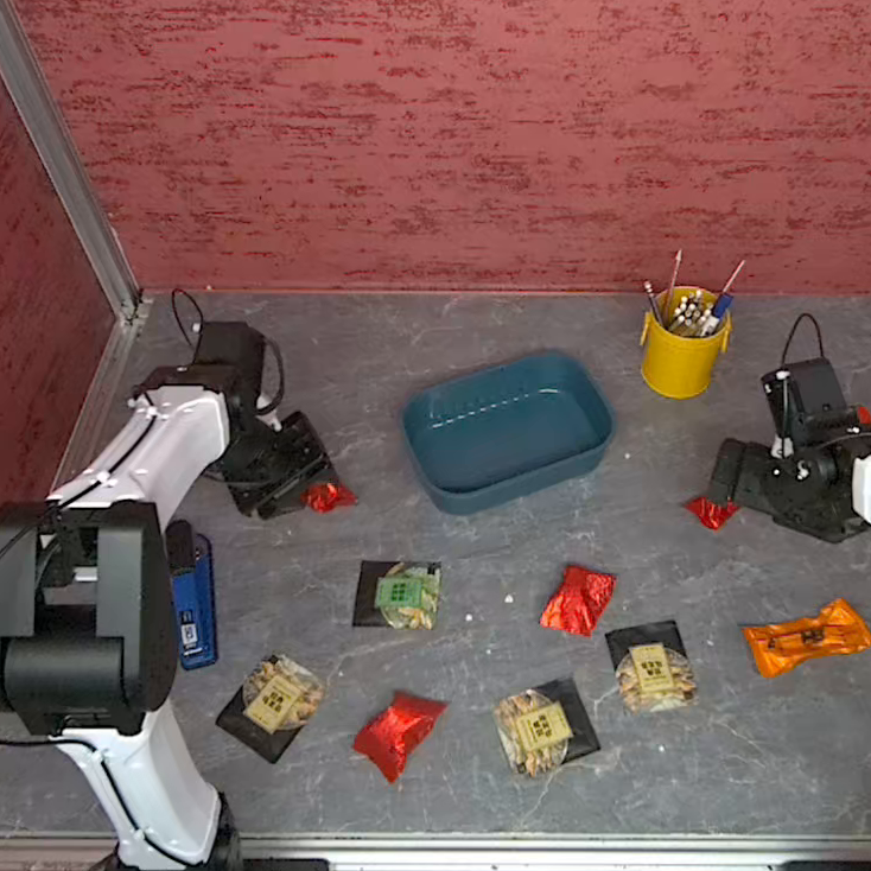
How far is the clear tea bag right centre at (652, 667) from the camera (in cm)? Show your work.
Physical span ≈ 8.8 cm
Endpoints: (640, 624), (664, 710)
Span in the image = √((664 − 640)² + (710 − 624)²) = 89 px
Focal length ≈ 860 px
Depth = focal length × physical span ÷ span in the image = 860 × 8.8 ÷ 89 = 85.0 cm
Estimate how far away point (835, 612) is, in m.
0.915
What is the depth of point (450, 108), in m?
1.025
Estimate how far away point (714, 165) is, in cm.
110.1
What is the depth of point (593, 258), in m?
1.235
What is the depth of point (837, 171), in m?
1.096
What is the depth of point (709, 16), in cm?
94.3
